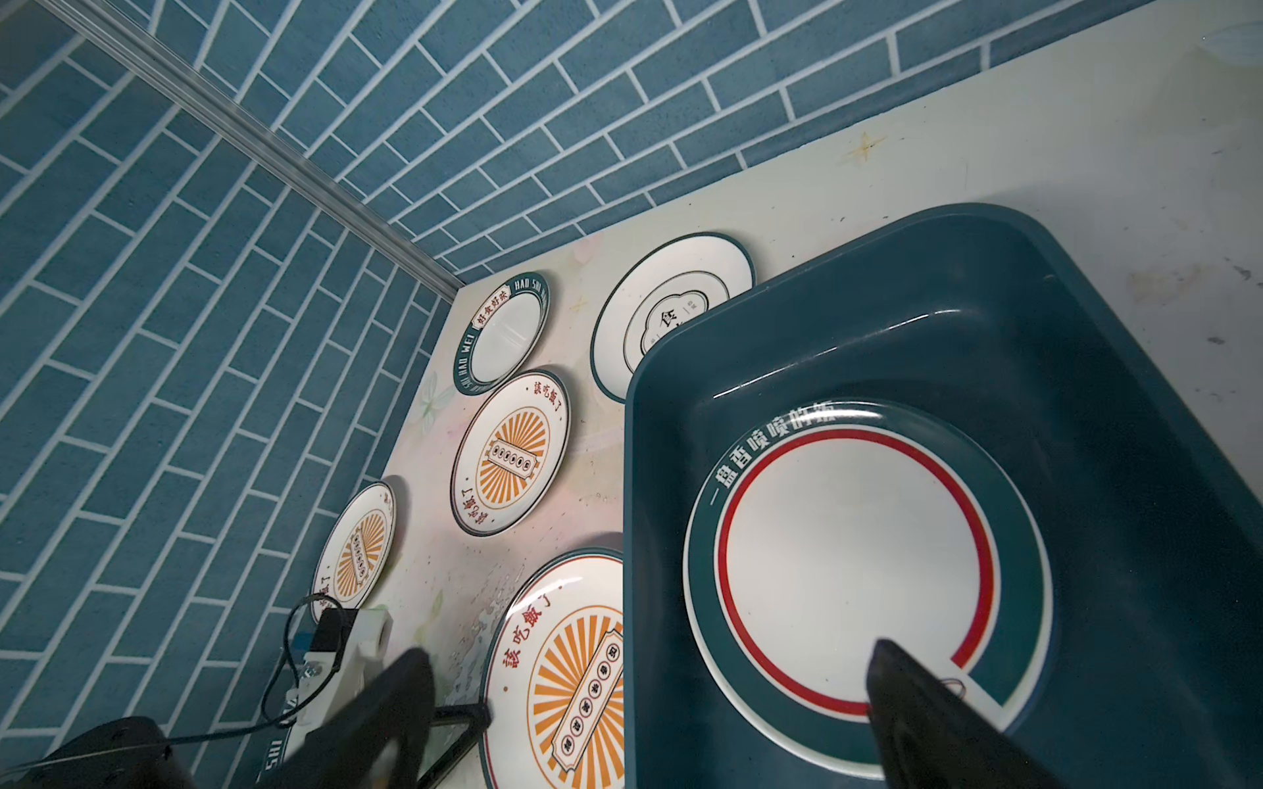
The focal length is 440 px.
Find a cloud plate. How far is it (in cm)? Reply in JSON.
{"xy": [635, 308], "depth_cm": 47.4}
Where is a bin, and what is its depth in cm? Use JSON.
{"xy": [923, 293], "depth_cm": 28.3}
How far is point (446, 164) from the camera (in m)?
0.594
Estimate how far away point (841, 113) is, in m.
0.436
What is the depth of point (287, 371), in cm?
62.7
